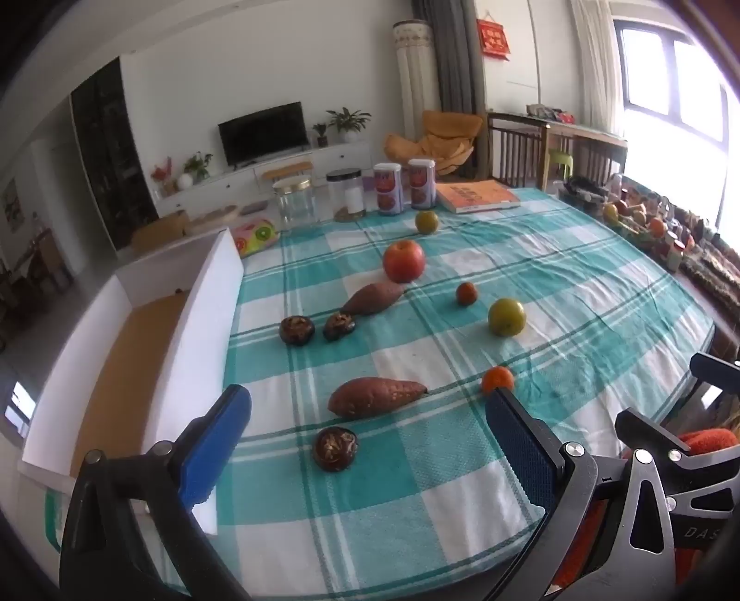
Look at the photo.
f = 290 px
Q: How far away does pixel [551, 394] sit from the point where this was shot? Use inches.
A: 10.1
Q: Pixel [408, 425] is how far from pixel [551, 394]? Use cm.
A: 16.5
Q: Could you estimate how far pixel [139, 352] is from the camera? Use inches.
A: 14.8
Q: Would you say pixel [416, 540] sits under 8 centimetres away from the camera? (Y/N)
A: N
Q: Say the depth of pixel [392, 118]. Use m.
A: 2.557
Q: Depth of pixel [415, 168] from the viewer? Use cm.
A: 61.1
